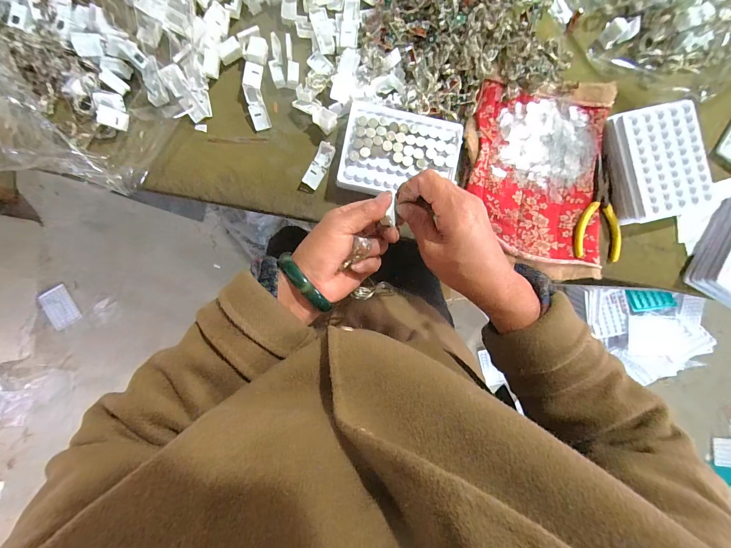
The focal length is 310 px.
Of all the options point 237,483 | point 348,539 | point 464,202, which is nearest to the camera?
point 348,539

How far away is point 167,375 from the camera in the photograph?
0.852ft

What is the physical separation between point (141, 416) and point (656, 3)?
671mm

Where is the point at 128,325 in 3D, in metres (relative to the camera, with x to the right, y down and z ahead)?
(-0.809, 0.176, 1.066)

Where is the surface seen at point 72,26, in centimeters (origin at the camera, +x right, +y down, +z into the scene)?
(-31.0, -26.2, 33.0)

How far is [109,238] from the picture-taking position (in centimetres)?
101.3

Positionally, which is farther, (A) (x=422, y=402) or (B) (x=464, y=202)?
(B) (x=464, y=202)

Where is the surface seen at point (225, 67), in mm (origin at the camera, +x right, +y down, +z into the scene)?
(-164, -243, 367)

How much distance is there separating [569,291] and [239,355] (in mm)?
802

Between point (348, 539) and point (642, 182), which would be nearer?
point (348, 539)

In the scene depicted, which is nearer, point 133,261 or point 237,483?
point 237,483

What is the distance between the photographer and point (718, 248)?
1.199 feet

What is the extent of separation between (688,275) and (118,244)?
4.483 ft

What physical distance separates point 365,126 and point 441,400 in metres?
0.291

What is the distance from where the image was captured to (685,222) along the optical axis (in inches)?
16.29

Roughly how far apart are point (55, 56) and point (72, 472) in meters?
0.404

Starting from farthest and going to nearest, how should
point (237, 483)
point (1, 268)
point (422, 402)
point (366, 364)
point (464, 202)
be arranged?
point (1, 268) → point (464, 202) → point (366, 364) → point (422, 402) → point (237, 483)

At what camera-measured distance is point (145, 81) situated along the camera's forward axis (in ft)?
1.159

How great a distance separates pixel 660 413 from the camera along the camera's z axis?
24.8cm

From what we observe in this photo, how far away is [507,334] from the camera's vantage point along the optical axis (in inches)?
10.59

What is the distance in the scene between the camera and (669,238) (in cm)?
39.1

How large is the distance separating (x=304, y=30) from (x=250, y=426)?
0.415m

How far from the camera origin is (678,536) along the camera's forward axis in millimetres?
136
